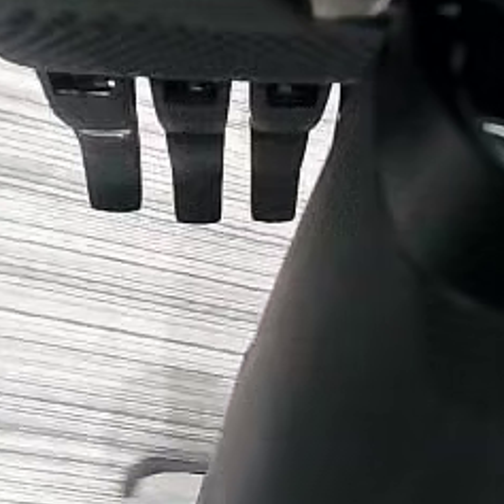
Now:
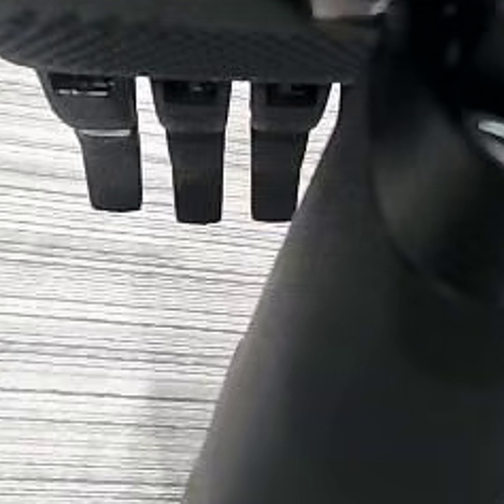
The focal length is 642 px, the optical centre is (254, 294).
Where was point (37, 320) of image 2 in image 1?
[62, 251]
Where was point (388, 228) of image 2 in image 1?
on the gripper
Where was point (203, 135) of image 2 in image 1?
on the gripper
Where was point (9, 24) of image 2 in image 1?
on the gripper
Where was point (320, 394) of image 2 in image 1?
on the gripper
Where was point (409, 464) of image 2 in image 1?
on the gripper
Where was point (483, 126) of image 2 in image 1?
on the gripper
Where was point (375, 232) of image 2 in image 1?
on the gripper
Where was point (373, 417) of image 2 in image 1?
on the gripper
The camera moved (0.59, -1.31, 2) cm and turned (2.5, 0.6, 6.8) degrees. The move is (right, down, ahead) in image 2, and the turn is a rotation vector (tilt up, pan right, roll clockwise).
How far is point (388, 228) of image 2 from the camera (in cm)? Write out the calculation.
Match in image 1: it moves with the camera, so can't triangulate
Depth: about 5.3 cm
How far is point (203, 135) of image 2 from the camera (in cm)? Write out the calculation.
Match in image 1: it moves with the camera, so can't triangulate
Depth: about 12.9 cm
